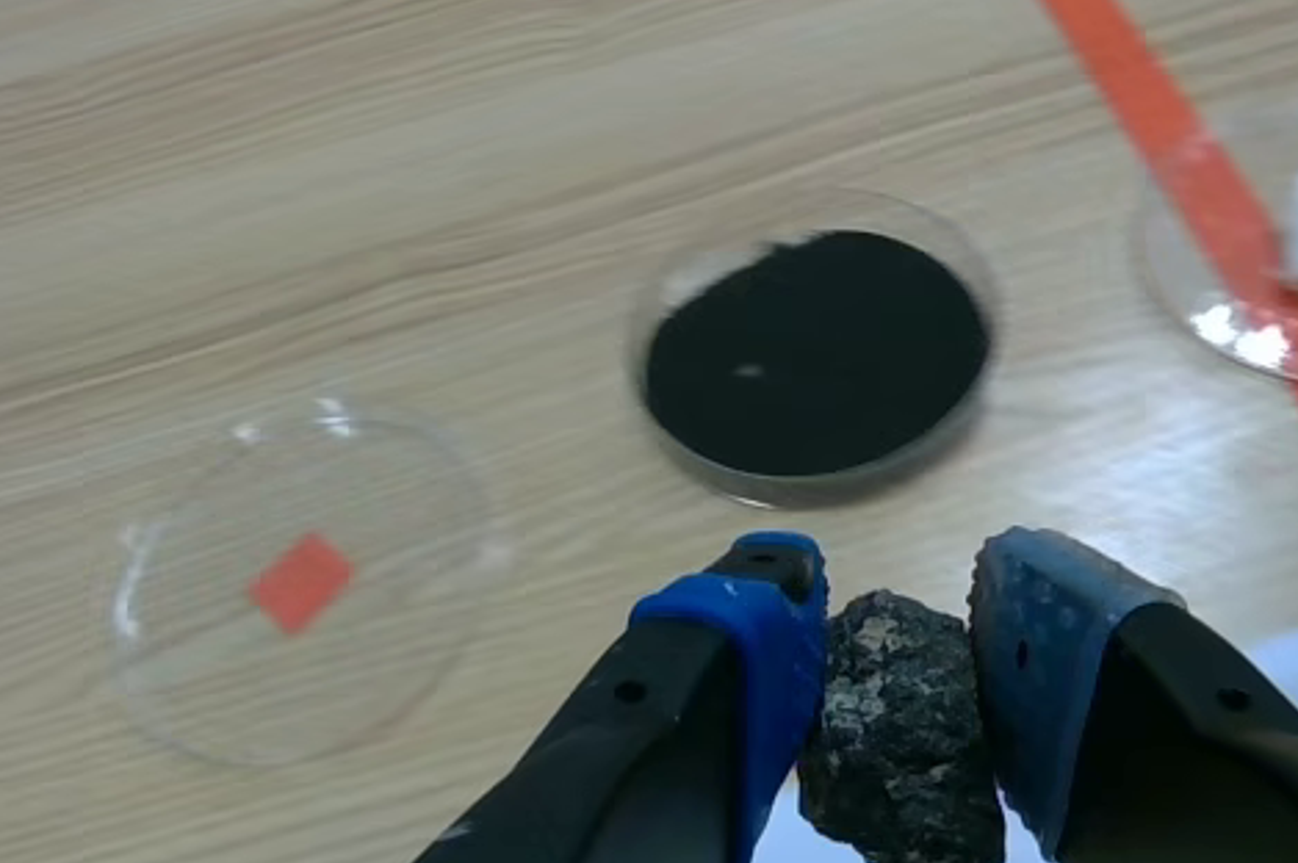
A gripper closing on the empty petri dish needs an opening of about 9.1 centimeters.
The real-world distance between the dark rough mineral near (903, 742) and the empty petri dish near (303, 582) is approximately 17.3 centimeters.
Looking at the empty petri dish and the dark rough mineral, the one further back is the empty petri dish.
